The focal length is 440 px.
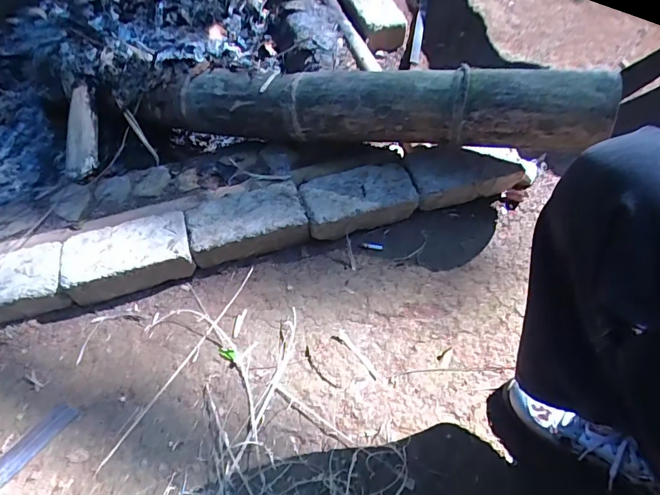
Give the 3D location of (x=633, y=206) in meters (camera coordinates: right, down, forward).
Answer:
(0.211, -0.029, 0.303)

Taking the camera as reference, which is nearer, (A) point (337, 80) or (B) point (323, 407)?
(B) point (323, 407)

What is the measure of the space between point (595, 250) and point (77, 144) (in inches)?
37.02

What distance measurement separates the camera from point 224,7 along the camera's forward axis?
122.5 centimetres

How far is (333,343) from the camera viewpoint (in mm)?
710

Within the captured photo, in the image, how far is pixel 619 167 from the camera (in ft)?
1.037

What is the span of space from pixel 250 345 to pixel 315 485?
0.763 feet

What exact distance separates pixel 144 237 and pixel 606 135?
0.773 metres

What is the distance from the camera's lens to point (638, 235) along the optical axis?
0.307 meters

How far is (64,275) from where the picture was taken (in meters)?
0.722

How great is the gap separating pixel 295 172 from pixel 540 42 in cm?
84.0

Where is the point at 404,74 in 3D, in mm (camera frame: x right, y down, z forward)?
(129, -299, 757)

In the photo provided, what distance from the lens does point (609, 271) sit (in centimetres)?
32.7

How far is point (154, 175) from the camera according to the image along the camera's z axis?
0.854 meters

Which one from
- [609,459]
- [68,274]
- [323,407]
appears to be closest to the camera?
[609,459]

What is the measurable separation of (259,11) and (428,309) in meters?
0.987

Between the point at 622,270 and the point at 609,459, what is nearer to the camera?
the point at 622,270

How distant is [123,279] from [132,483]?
0.311 m

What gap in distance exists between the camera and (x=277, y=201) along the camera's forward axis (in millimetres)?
800

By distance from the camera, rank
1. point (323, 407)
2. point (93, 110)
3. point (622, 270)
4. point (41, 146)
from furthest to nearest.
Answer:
point (41, 146) > point (93, 110) > point (323, 407) > point (622, 270)

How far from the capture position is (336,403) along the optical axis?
2.156 ft

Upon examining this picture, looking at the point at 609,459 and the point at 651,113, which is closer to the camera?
the point at 609,459

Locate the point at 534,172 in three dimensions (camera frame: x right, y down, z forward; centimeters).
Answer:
(41.6, -15.3, 88.7)
